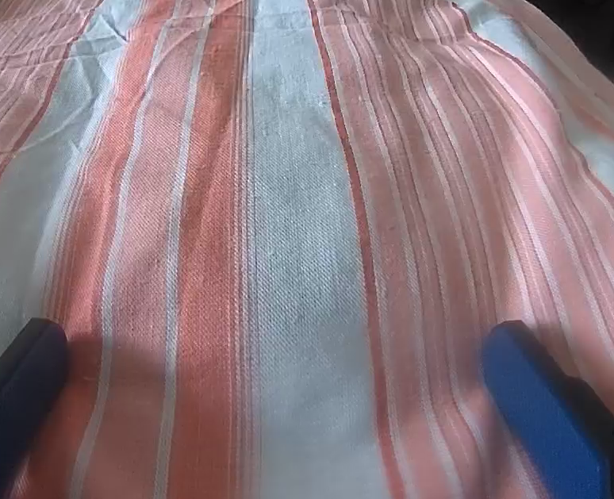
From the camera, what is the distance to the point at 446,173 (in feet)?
0.474

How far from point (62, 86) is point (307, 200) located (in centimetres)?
11.3

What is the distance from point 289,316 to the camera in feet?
0.367

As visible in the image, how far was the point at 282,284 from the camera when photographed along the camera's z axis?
0.383 feet

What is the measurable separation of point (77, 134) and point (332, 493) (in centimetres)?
13.4

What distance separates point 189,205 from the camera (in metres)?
0.130

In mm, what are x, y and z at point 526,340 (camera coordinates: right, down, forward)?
(48, 21, 99)

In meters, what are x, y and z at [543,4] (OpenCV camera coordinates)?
(0.890, -0.860, 1.473)

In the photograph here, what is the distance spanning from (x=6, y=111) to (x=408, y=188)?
0.483ft

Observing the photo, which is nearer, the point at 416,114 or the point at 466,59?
the point at 416,114

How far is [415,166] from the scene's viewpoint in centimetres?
14.5

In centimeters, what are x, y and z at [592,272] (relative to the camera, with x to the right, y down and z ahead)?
(8.1, 0.9, 12.2)

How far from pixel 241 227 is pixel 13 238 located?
2.53 inches

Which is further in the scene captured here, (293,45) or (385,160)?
(293,45)

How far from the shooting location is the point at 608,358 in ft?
0.355

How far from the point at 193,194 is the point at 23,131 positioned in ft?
0.241

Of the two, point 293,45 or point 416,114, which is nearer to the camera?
point 416,114

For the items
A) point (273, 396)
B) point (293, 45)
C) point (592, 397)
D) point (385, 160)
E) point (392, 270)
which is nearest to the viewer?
point (592, 397)

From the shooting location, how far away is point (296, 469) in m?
0.091

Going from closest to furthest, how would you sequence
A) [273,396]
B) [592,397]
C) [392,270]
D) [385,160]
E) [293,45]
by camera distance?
[592,397]
[273,396]
[392,270]
[385,160]
[293,45]

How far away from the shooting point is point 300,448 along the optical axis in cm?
9.3

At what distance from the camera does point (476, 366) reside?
0.356 ft

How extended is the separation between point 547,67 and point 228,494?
0.207 metres
